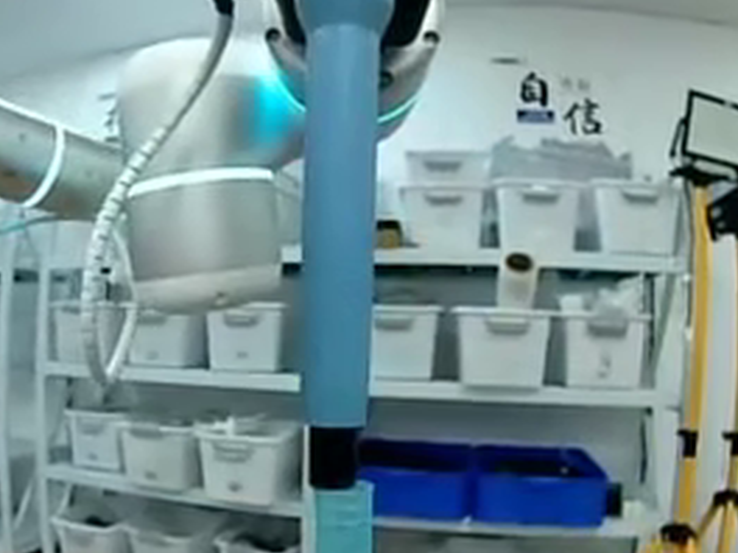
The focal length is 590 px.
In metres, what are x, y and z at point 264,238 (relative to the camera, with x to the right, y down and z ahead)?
(-0.066, -0.025, 0.372)

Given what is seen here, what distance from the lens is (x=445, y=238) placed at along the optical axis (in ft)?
6.305

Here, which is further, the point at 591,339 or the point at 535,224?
the point at 535,224

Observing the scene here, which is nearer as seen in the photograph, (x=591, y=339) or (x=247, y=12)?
(x=591, y=339)

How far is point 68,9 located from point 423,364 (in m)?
2.369

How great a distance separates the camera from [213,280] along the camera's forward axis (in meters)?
0.354

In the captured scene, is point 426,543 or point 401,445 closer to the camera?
point 426,543

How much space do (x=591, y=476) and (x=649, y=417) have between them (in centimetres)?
46.0

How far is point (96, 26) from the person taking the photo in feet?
8.593

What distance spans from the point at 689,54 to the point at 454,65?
1096 mm

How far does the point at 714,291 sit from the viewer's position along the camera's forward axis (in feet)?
6.873

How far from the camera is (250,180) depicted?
36.2cm

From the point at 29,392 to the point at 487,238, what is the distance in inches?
87.78

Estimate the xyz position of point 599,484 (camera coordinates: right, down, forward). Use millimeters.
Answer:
(699, 602, 1593)

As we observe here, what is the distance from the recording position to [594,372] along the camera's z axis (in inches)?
66.85

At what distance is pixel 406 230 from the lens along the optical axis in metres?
1.961

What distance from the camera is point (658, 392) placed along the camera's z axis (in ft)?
5.409

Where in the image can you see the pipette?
[345, 132]
